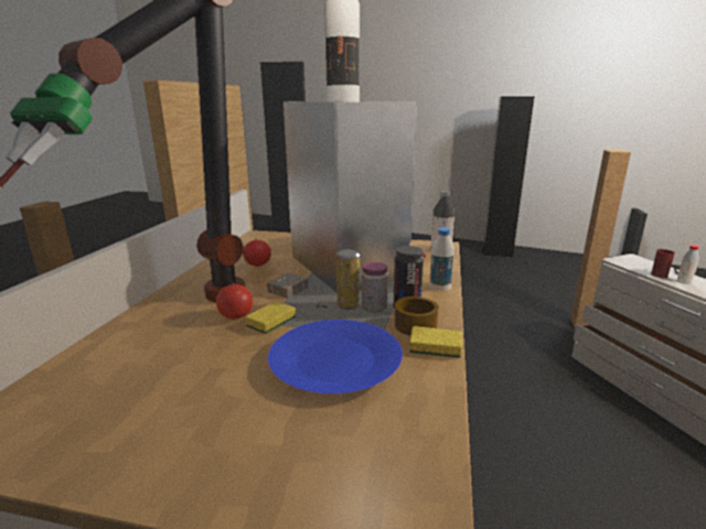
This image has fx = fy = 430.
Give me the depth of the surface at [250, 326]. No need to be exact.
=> 36 in
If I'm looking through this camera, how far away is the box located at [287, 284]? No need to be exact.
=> 43 in
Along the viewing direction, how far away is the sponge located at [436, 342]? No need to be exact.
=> 32 in
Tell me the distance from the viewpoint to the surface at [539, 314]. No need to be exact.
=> 104 in
